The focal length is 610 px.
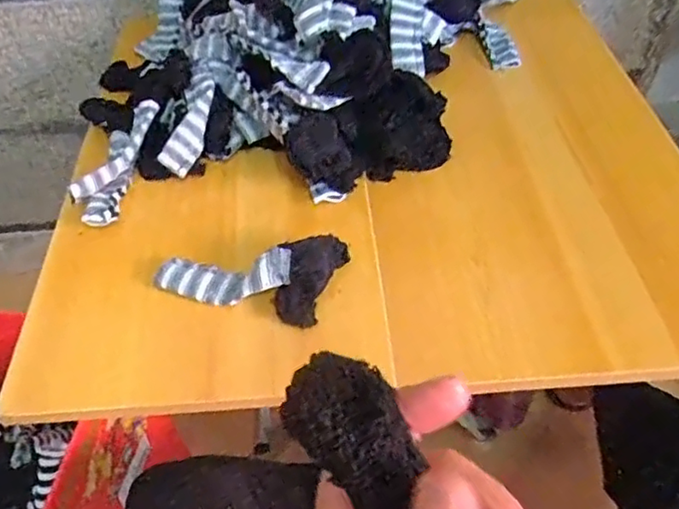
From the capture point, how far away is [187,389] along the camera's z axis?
1.515ft

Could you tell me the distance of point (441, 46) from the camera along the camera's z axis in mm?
764

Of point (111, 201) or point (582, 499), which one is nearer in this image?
point (111, 201)

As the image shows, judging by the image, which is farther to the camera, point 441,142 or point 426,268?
point 441,142

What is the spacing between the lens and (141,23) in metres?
0.888

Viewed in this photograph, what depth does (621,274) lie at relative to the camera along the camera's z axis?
51.1 centimetres

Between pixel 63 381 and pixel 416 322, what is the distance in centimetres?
27.6

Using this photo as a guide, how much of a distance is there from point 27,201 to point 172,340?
0.798 meters

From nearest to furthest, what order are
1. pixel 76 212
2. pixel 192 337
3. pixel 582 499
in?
pixel 192 337 < pixel 76 212 < pixel 582 499

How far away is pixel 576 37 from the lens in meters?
0.768

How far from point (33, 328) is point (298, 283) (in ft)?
0.712

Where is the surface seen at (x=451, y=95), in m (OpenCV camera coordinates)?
(0.129, -0.184, 0.717)

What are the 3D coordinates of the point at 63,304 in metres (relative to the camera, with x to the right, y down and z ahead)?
(-0.231, 0.042, 0.501)

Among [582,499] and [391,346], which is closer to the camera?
[391,346]

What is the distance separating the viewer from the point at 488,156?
63.0 centimetres

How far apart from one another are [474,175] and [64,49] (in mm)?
672

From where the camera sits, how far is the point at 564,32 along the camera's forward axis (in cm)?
77.4

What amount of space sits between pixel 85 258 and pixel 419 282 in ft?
0.979

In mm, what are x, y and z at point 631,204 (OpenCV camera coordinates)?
(264, -45, 571)

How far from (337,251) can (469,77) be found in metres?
0.344

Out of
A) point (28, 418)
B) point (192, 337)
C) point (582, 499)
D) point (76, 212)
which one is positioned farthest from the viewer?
point (582, 499)

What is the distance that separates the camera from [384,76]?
2.038ft

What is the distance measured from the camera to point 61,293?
1.673 feet
